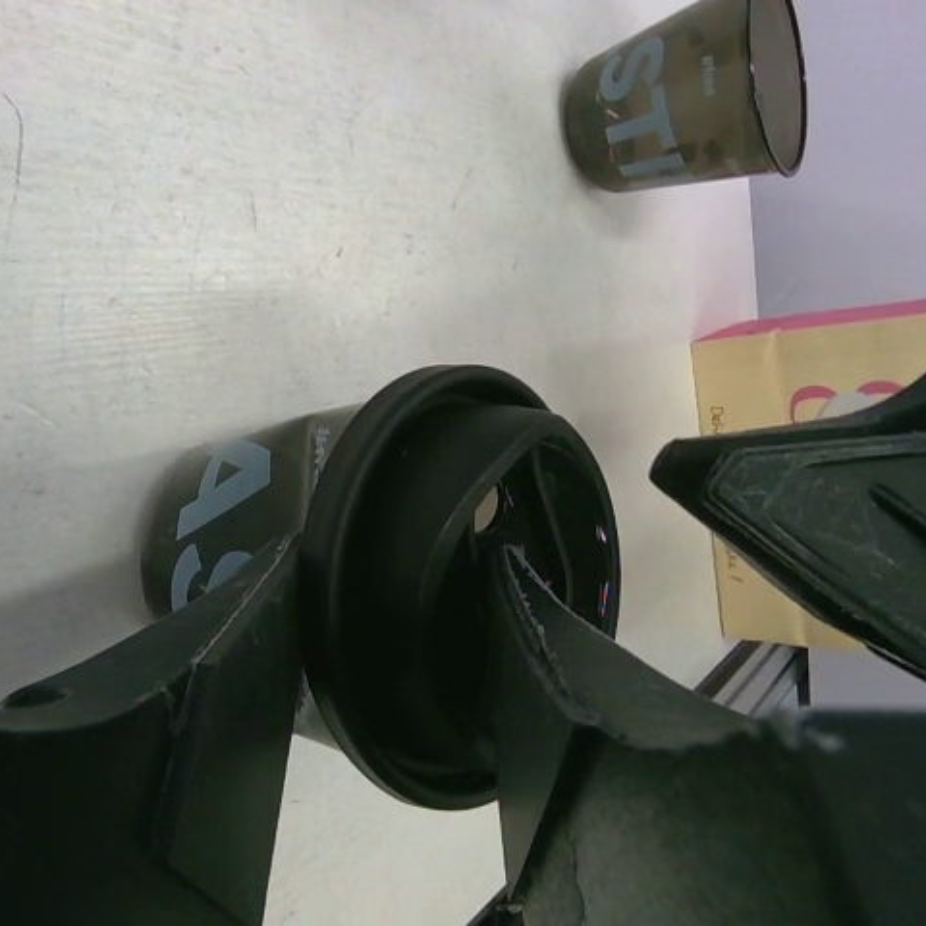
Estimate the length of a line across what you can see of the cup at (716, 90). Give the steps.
True size ≈ 11.6 cm
Edges: (564, 105), (804, 82)
Size in the image = √((804 − 564)² + (105 − 82)²) = 241 px
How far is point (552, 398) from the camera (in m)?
0.361
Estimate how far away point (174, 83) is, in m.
0.209
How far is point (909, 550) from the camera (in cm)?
17.4
